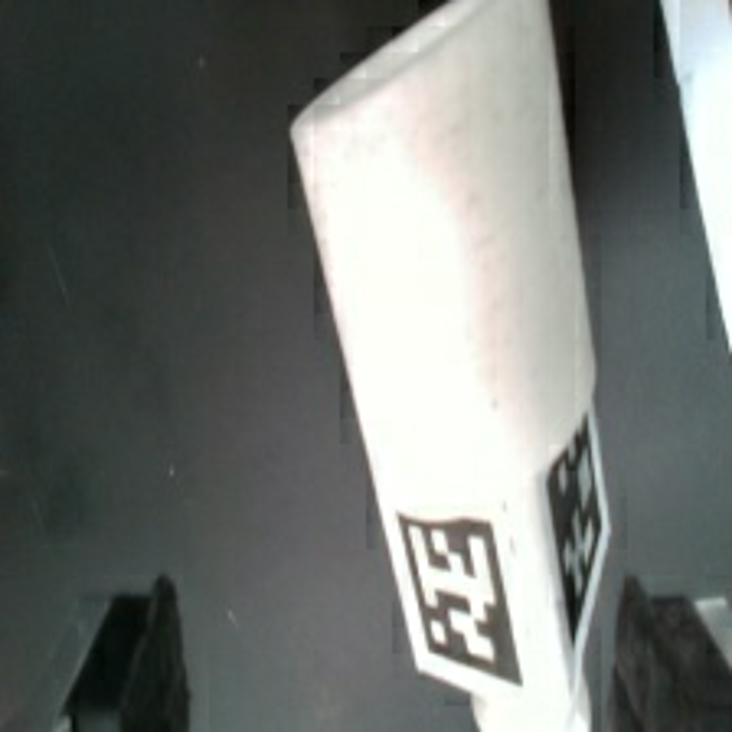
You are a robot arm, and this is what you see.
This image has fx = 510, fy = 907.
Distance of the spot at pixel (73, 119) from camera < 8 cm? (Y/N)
N
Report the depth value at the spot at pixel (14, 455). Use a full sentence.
From where the picture was taken, the spot at pixel (14, 455) is about 13.5 cm away.
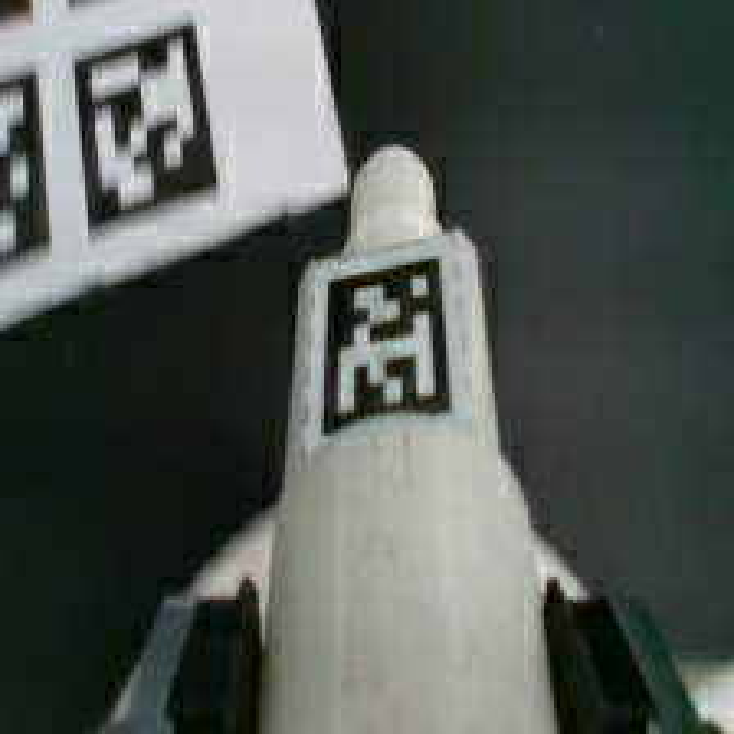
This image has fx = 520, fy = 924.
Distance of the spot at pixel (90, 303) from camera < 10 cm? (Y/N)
N
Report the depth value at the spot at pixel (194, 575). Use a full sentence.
From where the picture was taken, the spot at pixel (194, 575) is about 17.6 cm away.
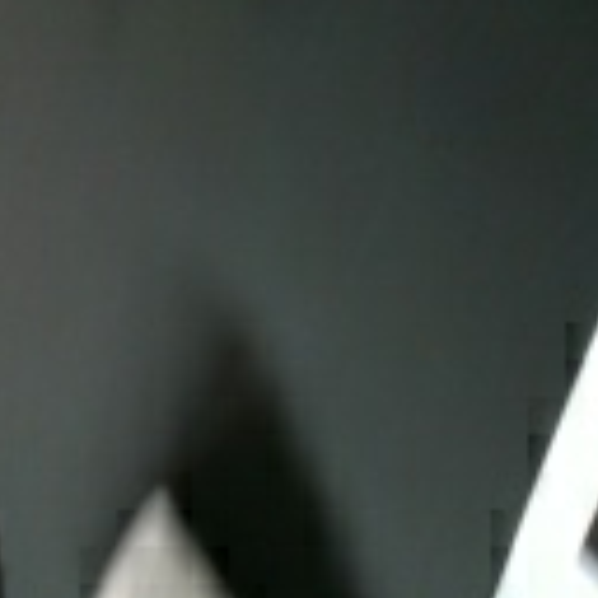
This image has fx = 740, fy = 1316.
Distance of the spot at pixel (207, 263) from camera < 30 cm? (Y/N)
Y
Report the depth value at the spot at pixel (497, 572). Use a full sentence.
From where the picture was taken, the spot at pixel (497, 572) is about 15.1 cm away.
